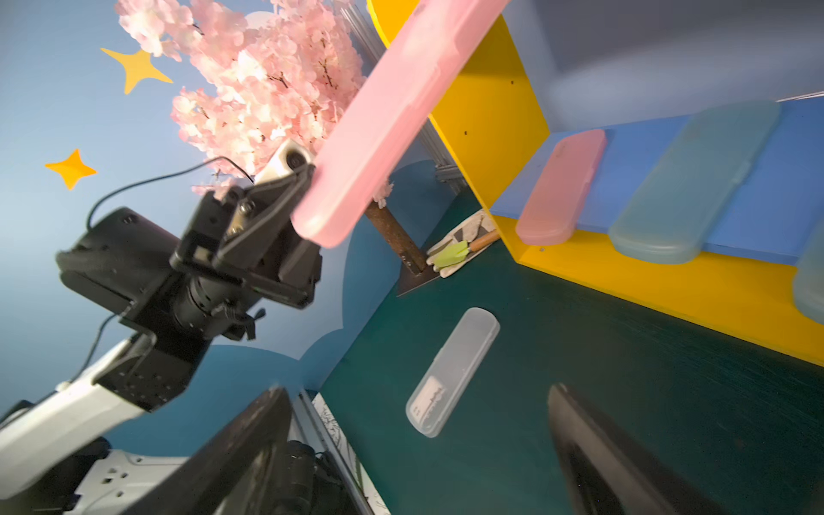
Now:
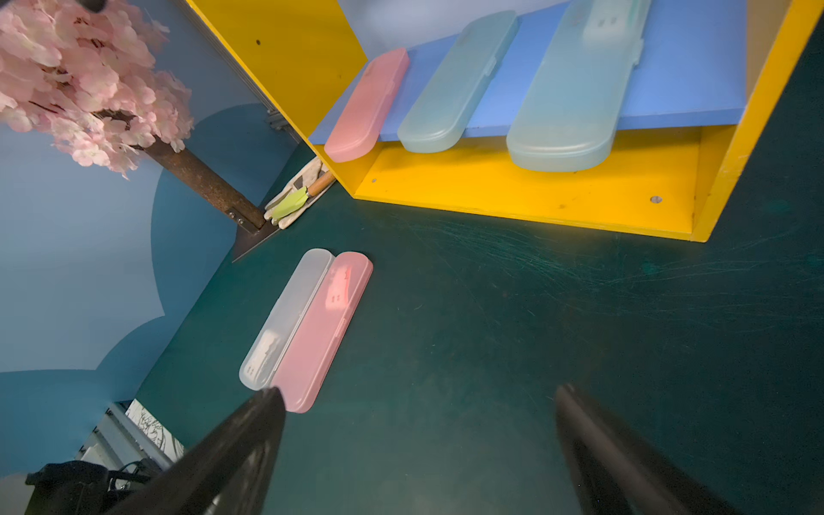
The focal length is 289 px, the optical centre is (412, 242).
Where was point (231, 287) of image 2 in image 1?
[395, 320]
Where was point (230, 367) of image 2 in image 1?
[395, 398]
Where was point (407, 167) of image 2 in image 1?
[585, 244]
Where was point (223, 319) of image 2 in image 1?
[388, 348]
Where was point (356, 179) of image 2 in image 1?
[523, 245]
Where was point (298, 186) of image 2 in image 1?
[458, 238]
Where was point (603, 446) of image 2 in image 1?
on the gripper
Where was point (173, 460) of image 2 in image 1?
[347, 462]
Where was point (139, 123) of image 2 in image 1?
hidden
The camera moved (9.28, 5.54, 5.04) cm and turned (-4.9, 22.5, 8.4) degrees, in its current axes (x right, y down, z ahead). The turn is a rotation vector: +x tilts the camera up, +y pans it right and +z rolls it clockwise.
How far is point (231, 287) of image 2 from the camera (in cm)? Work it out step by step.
Same point in image 1: (395, 320)
Lens distortion: small
With the camera's turn undone = (395, 320) rotated by (4.9, -22.5, -8.4) degrees = (285, 311)
Shift in x = 285 - 231 = 54 px
Pixels from centre = 285 - 412 = -127 px
Depth = (focal length · move right - pixels from centre · move ahead) / shift = (289 · 9.28 - (-127) · 5.04) / 54 = (2681.92 - (-640.08)) / 54 = 3322 / 54 = 61.5 cm
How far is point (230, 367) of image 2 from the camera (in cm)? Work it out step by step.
Same point in image 1: (395, 398)
Lens distortion: small, but non-square pixels can throw off triangulation
Estimated depth ≈ 48.6 cm
